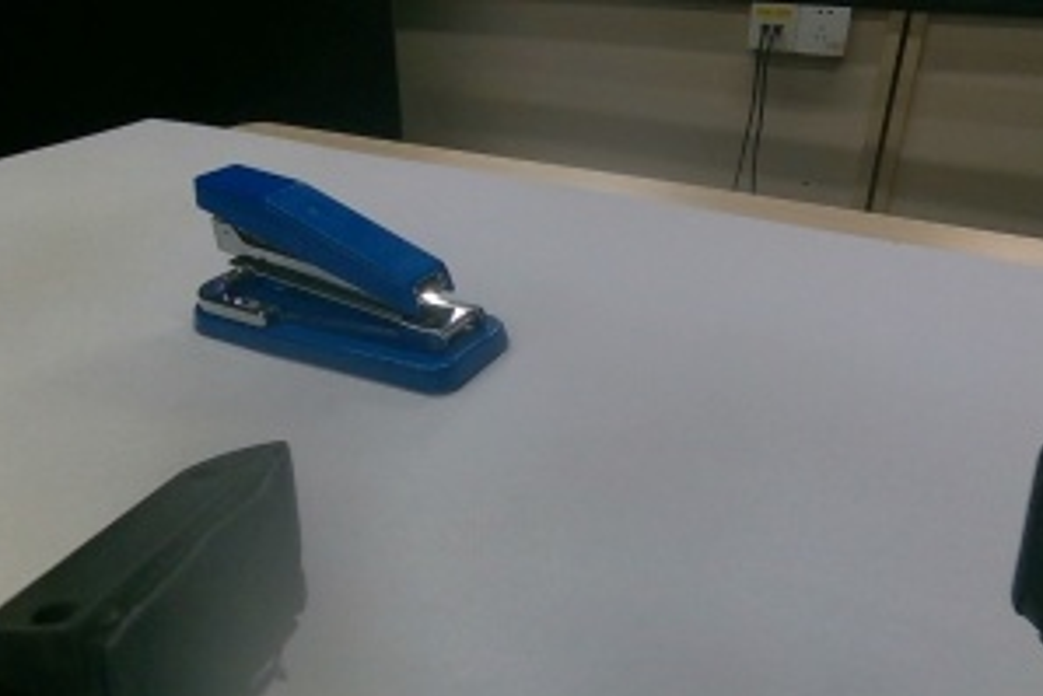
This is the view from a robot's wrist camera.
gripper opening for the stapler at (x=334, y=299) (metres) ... 0.058
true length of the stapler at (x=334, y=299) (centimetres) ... 12.2
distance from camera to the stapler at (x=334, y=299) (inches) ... 11.7
